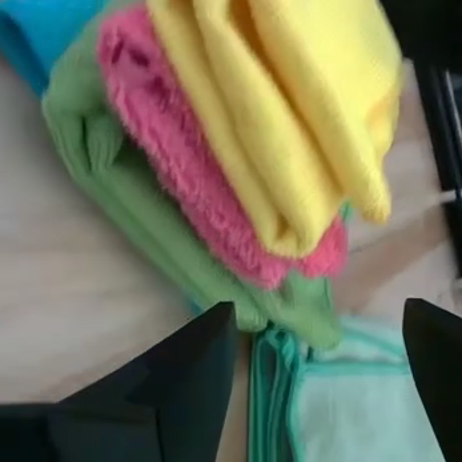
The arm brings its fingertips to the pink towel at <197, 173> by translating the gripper 35 millimetres left, 31 millimetres up and 33 millimetres forward.
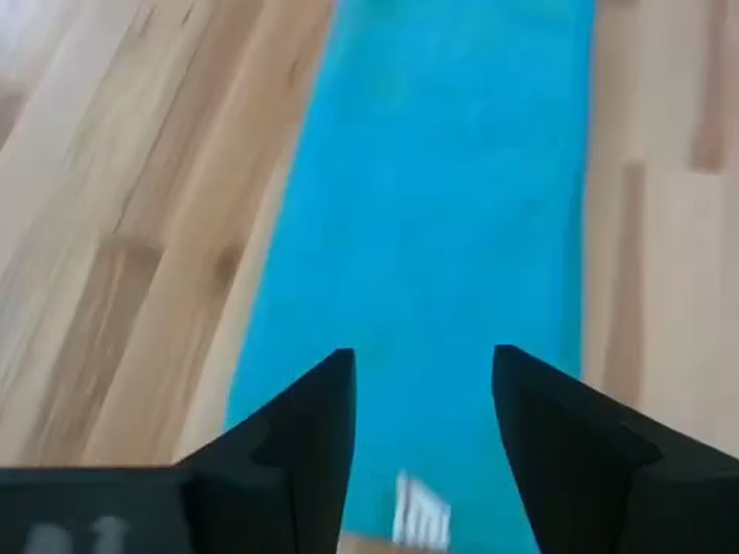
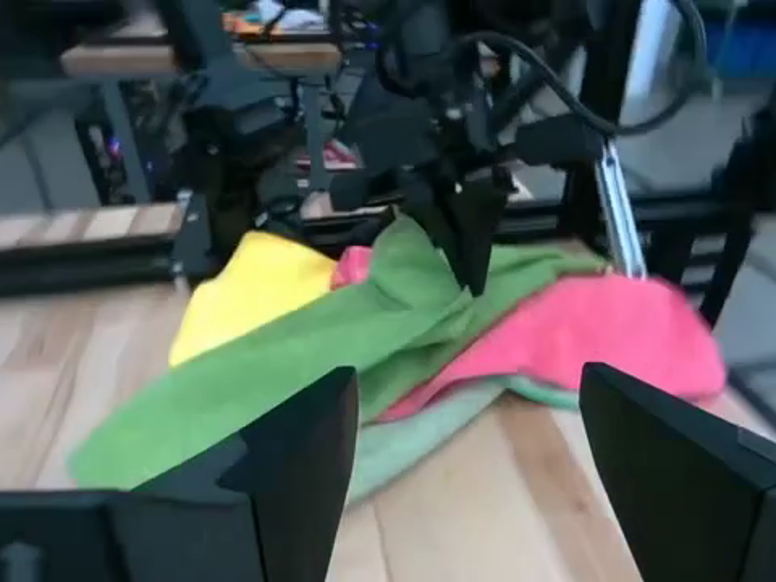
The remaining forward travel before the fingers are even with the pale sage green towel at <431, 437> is 188 millimetres.
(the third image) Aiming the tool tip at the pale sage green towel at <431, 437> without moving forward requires 3 millimetres left and 144 millimetres down.
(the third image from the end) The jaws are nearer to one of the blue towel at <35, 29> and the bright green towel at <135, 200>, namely the bright green towel.
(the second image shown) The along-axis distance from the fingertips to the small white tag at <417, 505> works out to 64 millimetres.
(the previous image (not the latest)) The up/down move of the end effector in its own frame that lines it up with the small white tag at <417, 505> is 100 millimetres down.
